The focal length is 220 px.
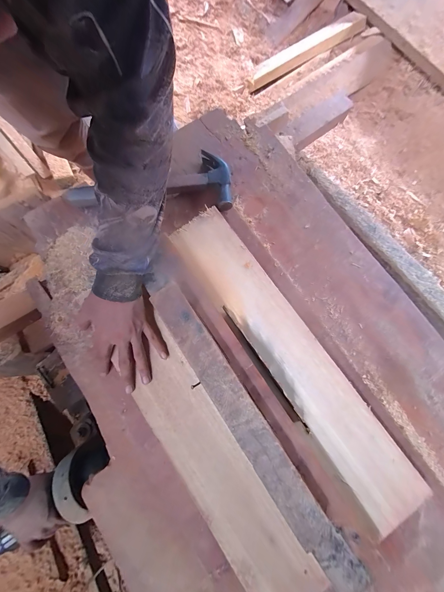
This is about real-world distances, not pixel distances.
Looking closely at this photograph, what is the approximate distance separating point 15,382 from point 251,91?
5.472 feet

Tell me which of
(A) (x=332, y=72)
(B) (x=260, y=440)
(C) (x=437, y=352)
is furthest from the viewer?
(A) (x=332, y=72)

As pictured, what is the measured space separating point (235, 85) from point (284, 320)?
1.516 meters

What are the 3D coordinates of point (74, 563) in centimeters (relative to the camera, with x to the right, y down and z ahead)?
(-32.1, 58.2, 48.2)

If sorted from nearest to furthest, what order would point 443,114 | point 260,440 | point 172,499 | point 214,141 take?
point 260,440 < point 172,499 < point 214,141 < point 443,114

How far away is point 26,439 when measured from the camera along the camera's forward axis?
1.813 feet

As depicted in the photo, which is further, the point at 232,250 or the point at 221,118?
the point at 221,118

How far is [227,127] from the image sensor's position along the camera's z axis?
0.490 m

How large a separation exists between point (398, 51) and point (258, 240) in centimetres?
150.6

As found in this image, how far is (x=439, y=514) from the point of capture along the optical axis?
0.354 m

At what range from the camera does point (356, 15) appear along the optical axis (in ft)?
3.751

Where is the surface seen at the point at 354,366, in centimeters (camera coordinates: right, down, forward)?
(23.7, 12.5, 39.4)

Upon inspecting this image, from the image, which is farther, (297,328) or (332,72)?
(332,72)

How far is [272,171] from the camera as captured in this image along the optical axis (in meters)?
0.466

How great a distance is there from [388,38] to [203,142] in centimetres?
138.5

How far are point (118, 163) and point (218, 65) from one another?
1.676 meters

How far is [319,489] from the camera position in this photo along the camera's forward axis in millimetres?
311

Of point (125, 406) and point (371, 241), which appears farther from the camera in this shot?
point (371, 241)

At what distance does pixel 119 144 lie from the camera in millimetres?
197

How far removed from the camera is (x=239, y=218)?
0.447 meters

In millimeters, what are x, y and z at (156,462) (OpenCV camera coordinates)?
(-107, 272, 362)

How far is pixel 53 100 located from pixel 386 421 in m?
0.867

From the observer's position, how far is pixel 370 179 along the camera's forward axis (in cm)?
108.3
